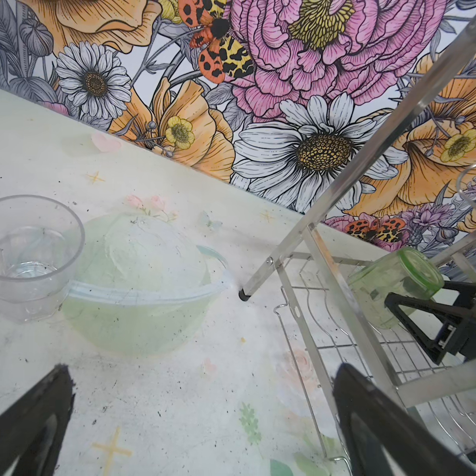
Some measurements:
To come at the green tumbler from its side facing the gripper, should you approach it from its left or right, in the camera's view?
left
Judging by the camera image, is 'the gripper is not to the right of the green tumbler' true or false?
true
